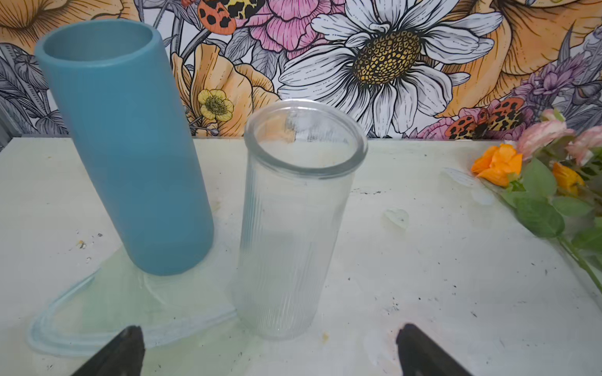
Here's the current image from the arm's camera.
The scene depth at the surface at 424,11 is 40.5 cm.
The surface at 35,168 is at a depth of 33.9 cm.
As the crow flies, the surface at 35,168 to the surface at 424,11 is 60.2 cm.
Of the surface at 178,262 and the surface at 60,40, the one in front from the camera's view is the surface at 60,40.
In camera coordinates, the surface at 477,65 has a depth of 48.2 cm.
Given the surface at 289,191 and the surface at 3,142, the farther one from the lens is the surface at 3,142.
